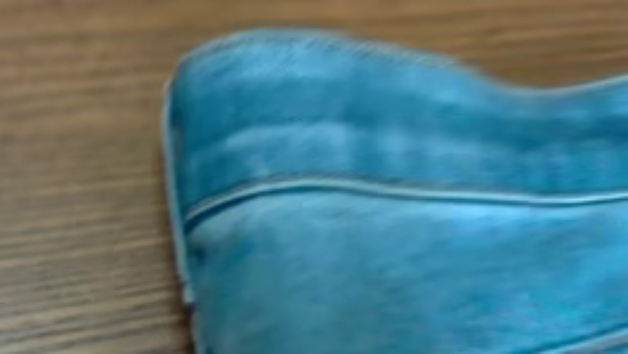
the surface at (610, 208) depth from viewpoint: 0.174 metres
front-most of the surface at (409, 310), the surface at (5, 199): the surface at (409, 310)
the surface at (409, 310) ↔ the surface at (360, 197) distance: 0.024 metres
the surface at (213, 159) depth (from camera): 0.149 metres
estimated 3D distance, the surface at (277, 41) to the surface at (610, 208): 0.083 metres
